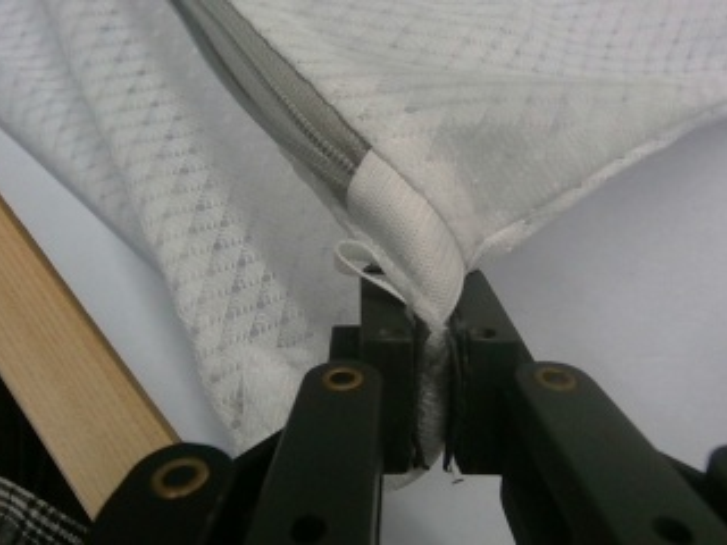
Operator: Assess if the spot at pixel (x=207, y=219) is at a larger distance from the camera than the spot at pixel (x=366, y=241). (Y/N)
Robot: Y.
Operator: So how far away from us is the spot at pixel (x=305, y=432) in this picture in centimetres? Roughly is fine. Write numbers in words.
Robot: Six centimetres.
Operator: How far is the spot at pixel (x=305, y=432) to the spot at pixel (x=328, y=298) in centimetres? Roughly is fine. Write numbers in words.
Robot: Eight centimetres.
Operator: Depth order question: does the spot at pixel (x=462, y=162) come after the spot at pixel (x=46, y=203) going away from the camera? (Y/N)
Robot: N.
Operator: From the camera, how far is the spot at pixel (x=630, y=144) in centimetres? Roughly is fine. Write numbers in words.
Robot: Fifteen centimetres.
Operator: How far does the spot at pixel (x=328, y=298) lie from the point of view of this shot in centimetres? Roughly is fine. Write numbers in words.
Robot: Fourteen centimetres.
Operator: What distance separates the spot at pixel (x=462, y=162) from the spot at pixel (x=46, y=203) in centimetres? Roughly is fine. Write numbers in words.
Robot: Fifteen centimetres.
